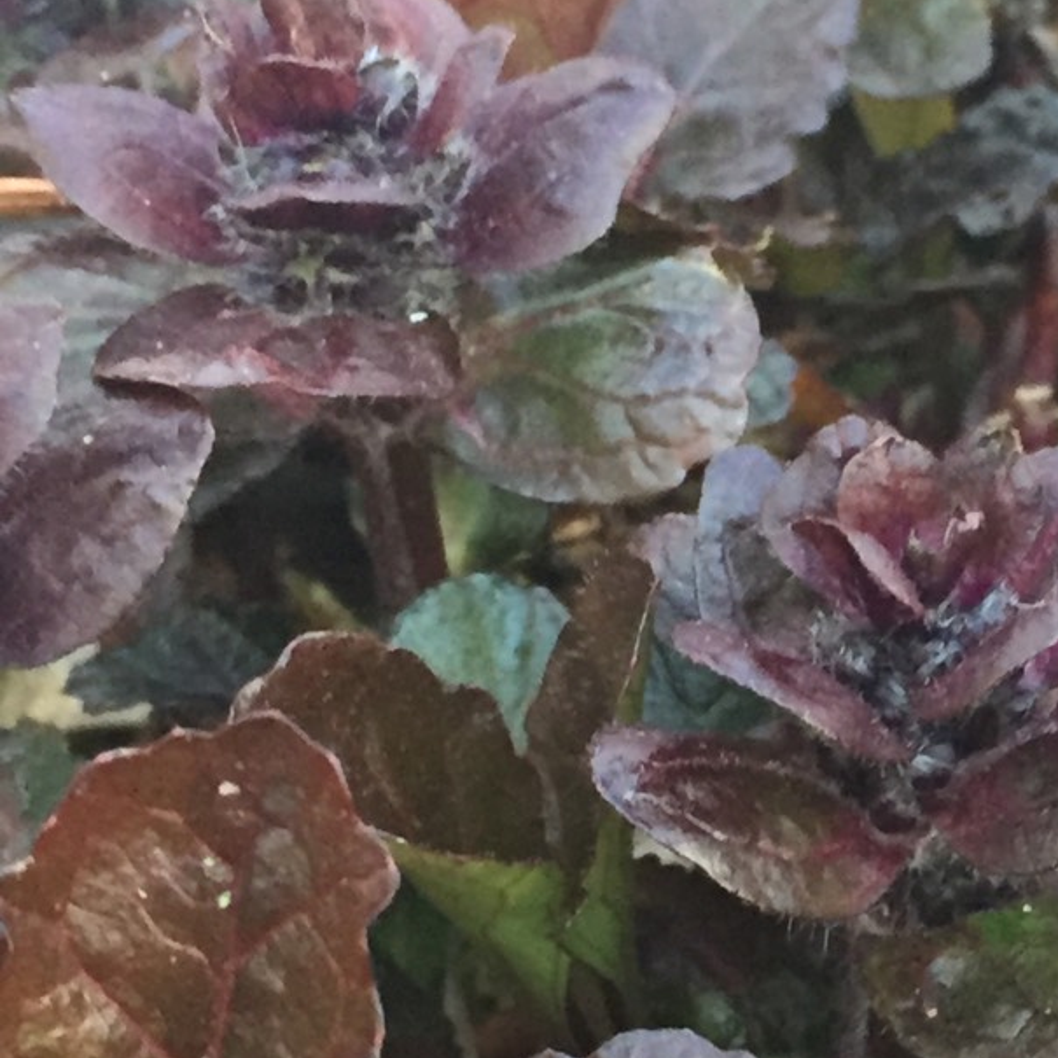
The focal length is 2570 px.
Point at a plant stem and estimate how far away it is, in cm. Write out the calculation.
Pixel: (396, 511)
Opposite edges: (373, 422), (417, 595)
Size in the image = √((417 - 373)² + (595 - 422)²) = 179 px
Actual size ≈ 1.3 cm
Depth = focal length · actual size / size in the image = 2570 · 1.3 / 179 = 18.7 cm
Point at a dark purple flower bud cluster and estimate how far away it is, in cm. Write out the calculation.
Pixel: (357, 146)
Opposite edges: (37, 146), (656, 135)
Size in the image = √((656 - 37)² + (146 - 135)²) = 619 px
Actual size ≈ 4.0 cm
Depth = focal length · actual size / size in the image = 2570 · 4.0 / 619 = 16.6 cm
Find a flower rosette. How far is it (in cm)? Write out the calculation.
Pixel: (411, 238)
Opposite edges: (28, 91), (742, 396)
Size in the image = √((742 - 28)² + (396 - 91)²) = 776 px
Actual size ≈ 5.0 cm
Depth = focal length · actual size / size in the image = 2570 · 5.0 / 776 = 16.6 cm
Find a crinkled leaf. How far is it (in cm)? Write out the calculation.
Pixel: (278, 352)
Opposite edges: (107, 341), (457, 362)
Size in the image = √((457 - 107)² + (362 - 341)²) = 351 px
Actual size ≈ 2.2 cm
Depth = focal length · actual size / size in the image = 2570 · 2.2 / 351 = 16.1 cm
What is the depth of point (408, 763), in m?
0.16
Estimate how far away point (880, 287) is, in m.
0.24
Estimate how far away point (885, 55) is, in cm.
22.4
